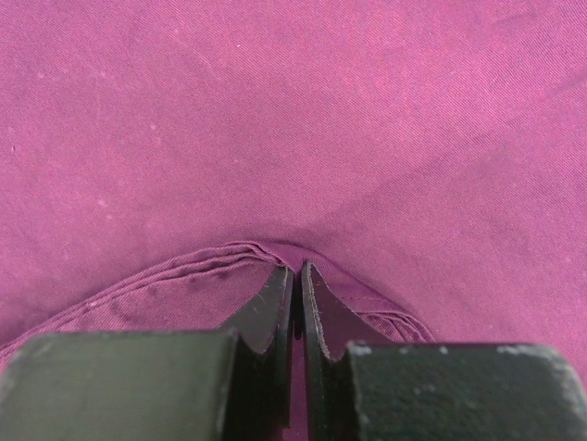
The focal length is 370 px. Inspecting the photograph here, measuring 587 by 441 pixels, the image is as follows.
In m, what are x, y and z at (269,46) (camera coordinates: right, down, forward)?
(-0.009, -0.067, 0.141)

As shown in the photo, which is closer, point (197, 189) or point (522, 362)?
point (522, 362)

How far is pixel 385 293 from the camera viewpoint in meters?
0.15

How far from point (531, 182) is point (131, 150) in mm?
164

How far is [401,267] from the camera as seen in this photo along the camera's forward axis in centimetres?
15.3

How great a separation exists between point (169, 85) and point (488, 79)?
12.5 cm

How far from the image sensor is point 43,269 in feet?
0.51

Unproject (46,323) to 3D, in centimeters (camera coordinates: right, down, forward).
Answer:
(-10.8, 4.5, 15.9)

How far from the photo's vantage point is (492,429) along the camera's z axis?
2.8 cm

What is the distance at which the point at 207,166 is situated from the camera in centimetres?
14.9

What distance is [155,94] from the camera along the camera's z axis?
5.70 inches

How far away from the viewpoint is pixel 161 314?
15.5 cm

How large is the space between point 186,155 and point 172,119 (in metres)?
0.01

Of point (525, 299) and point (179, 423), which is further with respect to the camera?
point (525, 299)

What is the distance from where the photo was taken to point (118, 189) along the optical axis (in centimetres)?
15.1

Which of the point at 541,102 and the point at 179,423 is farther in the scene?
the point at 541,102

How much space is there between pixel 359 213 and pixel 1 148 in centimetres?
14.8

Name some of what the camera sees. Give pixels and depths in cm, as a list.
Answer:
- cloth (276,120): 14.5 cm
